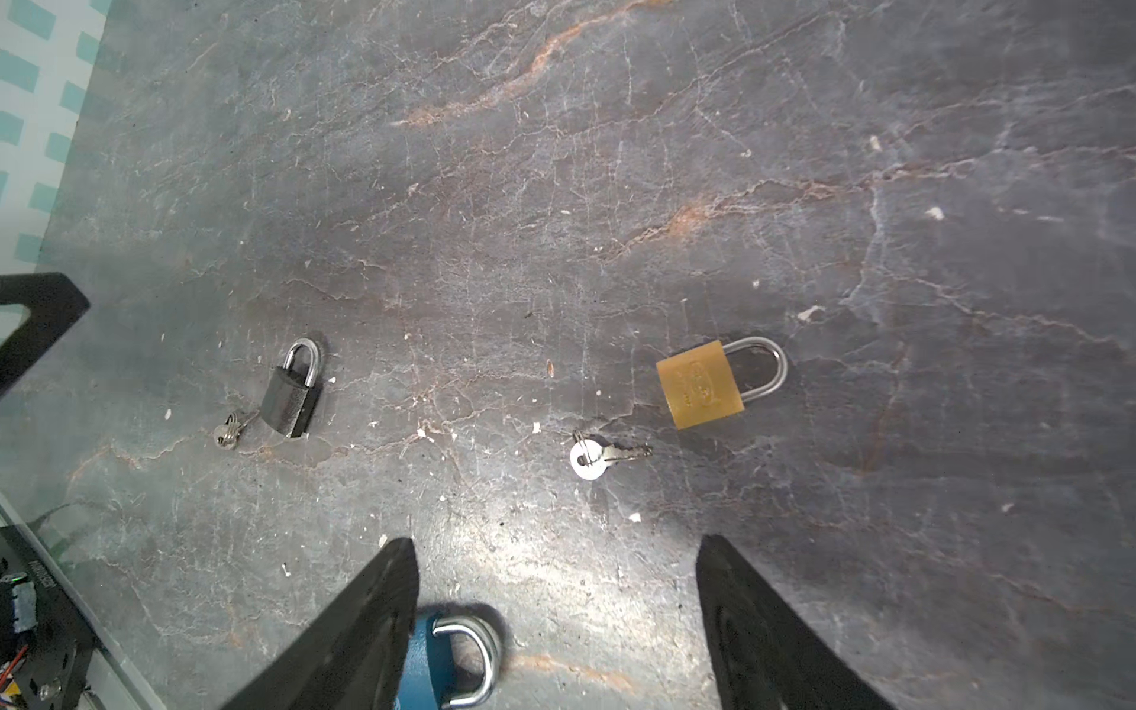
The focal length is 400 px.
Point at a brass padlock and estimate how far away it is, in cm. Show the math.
Position in the image: (700, 388)
Opposite edges: (666, 397), (786, 357)
Apparent size = sqrt((786 - 666)**2 + (397 - 357)**2) = 126 px
Actual size ~ 4.4 cm
Depth = focal length * actual size / apparent size = 400 * 4.4 / 126 = 14.0 cm
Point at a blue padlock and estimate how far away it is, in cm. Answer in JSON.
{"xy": [428, 686], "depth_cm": 16.4}
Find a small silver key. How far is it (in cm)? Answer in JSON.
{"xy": [238, 420], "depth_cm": 25.9}
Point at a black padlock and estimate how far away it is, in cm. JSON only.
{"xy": [289, 397], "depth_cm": 22.5}
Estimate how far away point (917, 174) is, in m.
0.133
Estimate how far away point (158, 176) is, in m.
0.349
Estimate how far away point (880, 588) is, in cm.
12.4
